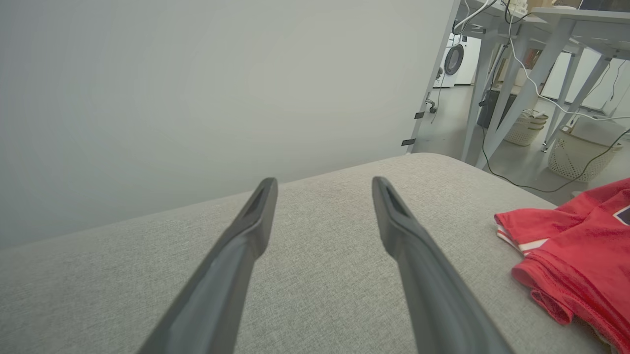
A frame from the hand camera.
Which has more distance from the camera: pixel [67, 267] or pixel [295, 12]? Pixel [295, 12] lies farther out.
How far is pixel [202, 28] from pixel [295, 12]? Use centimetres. Straight line: 17.3 cm.
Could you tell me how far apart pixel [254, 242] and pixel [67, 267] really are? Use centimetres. Close to 25.6 cm.
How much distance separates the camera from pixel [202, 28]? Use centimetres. Pixel [202, 28] sits about 39.0 cm away.
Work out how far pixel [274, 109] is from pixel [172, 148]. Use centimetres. Roughly 21.8 cm in a straight line.
